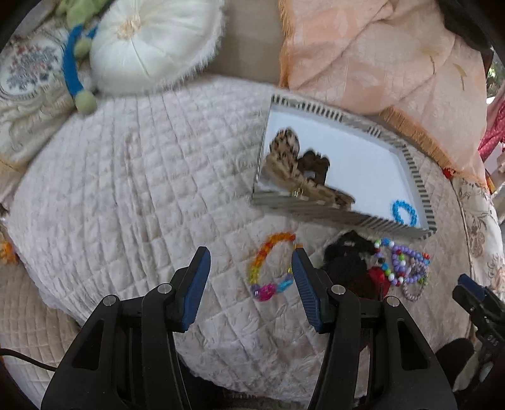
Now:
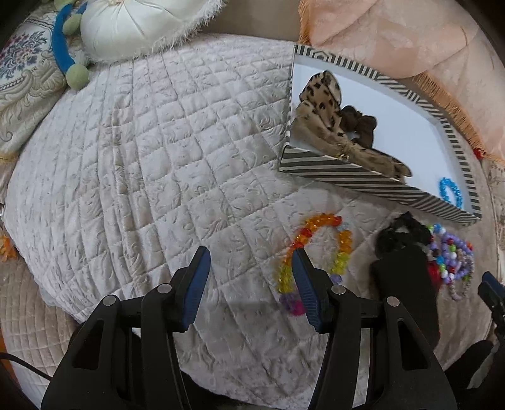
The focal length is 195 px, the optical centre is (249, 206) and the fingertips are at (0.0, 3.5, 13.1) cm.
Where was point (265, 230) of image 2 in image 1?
[240, 243]
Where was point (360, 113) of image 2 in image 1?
[318, 155]
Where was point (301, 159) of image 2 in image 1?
[266, 195]
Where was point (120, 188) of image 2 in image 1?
[137, 210]
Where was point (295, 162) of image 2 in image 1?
[262, 197]
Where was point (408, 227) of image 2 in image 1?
[353, 241]
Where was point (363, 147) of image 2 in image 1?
[315, 184]
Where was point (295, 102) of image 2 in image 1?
[267, 148]
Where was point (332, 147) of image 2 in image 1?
[291, 185]
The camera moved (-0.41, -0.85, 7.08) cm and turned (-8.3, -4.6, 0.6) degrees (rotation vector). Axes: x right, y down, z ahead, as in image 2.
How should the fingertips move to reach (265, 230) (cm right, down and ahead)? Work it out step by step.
In image 1: (240, 243)
Lens distortion: small
Corrected for the turn = (240, 243) rotated by (8.3, 4.6, -0.6) degrees = (256, 214)
Shift in y = 214 - 230 = -16 px
Pixels from centre = 214 - 206 = 8 px
Depth = (focal length * move down - pixels from centre * move ahead) / shift = (195 * (-0.85) - 8 * 7.08) / (-16) = (-165.75 - 56.64) / (-16) = -222.39 / (-16) = 13.9 cm
Right of the camera = (x - centre x) * depth / focal length = (265 - 249) * 13.9 / 195 = 1.1 cm
Down from the camera = (y - centre y) * depth / focal length = (230 - 206) * 13.9 / 195 = 1.7 cm
Offset = (right, down, depth) - fingertips = (1.1, 1.7, 13.9) - (0.0, 3.5, 13.1) = (1.1, -1.8, 0.8) cm
Between the fingers? maybe
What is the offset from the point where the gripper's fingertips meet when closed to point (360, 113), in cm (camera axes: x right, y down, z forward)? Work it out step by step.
In image 1: (318, 155)
Lens distortion: too large to triangulate
Depth by eye: about 18.1 cm
Right of the camera: about 12.9 cm
Down from the camera: about -10.9 cm
Offset = (right, down, depth) - fingertips = (12.9, -10.9, 18.1) - (0.0, 3.5, 13.1) = (12.9, -14.4, 5.0) cm
Between the fingers? no
